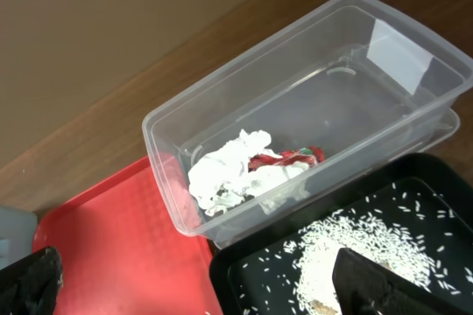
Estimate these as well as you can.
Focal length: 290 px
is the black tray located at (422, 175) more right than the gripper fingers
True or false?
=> true
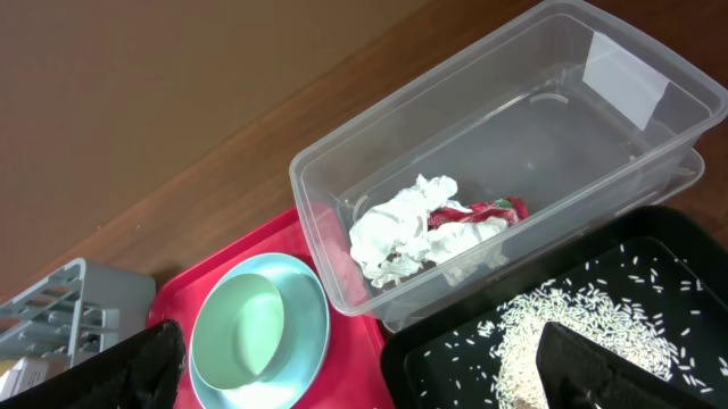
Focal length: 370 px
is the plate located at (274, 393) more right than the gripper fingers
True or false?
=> false
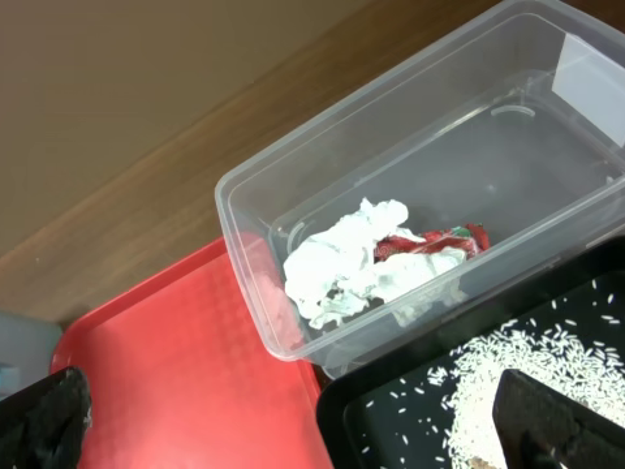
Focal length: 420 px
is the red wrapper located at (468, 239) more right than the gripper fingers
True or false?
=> true
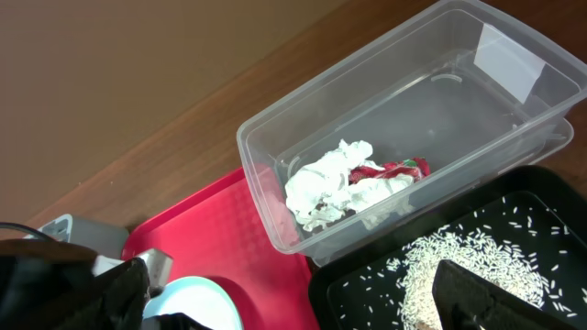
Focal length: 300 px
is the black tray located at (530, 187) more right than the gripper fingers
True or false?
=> true
